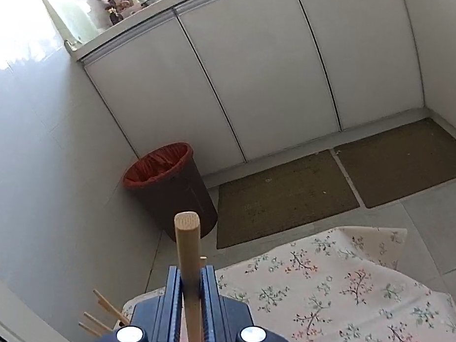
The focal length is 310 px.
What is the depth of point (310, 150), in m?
1.157
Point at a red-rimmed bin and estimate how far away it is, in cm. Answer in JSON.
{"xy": [165, 179], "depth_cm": 94.5}
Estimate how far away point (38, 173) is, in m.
0.717
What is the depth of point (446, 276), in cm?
53.3
